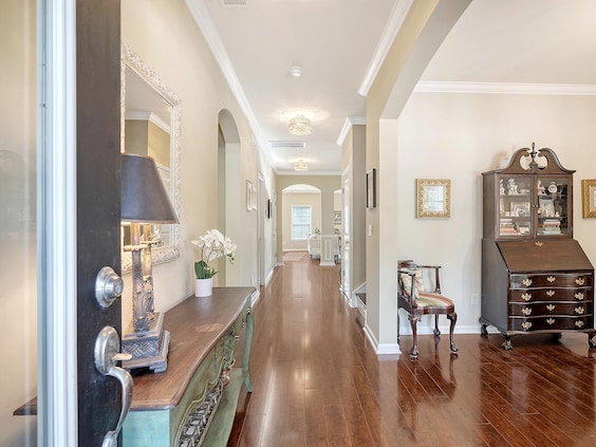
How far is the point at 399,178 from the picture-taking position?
3707mm

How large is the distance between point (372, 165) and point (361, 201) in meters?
1.27

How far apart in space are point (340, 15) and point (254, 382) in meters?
2.99

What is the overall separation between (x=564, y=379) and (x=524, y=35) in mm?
2957

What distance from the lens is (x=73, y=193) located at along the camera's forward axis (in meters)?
0.56

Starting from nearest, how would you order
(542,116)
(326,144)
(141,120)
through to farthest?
(141,120)
(542,116)
(326,144)

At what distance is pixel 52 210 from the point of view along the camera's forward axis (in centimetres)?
54

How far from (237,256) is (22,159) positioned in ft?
11.4

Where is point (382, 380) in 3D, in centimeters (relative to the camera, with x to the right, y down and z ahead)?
(70, 131, 260)

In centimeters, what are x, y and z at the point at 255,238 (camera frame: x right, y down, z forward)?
(-71, 25, 534)

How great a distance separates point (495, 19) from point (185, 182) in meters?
2.69

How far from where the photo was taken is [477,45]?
2817mm

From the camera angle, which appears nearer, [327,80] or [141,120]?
[141,120]

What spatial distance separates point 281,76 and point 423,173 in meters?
1.95

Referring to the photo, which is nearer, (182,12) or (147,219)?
(147,219)

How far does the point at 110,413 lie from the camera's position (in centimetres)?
63

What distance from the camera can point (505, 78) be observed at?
3458 millimetres

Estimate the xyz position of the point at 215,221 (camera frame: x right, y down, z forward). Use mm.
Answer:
(-718, -18, 2798)

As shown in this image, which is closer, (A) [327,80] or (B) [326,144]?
(A) [327,80]

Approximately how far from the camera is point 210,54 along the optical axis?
272cm

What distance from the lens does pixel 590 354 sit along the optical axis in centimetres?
304

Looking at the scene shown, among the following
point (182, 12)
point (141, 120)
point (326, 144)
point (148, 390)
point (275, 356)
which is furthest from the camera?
point (326, 144)

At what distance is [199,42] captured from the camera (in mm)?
2427
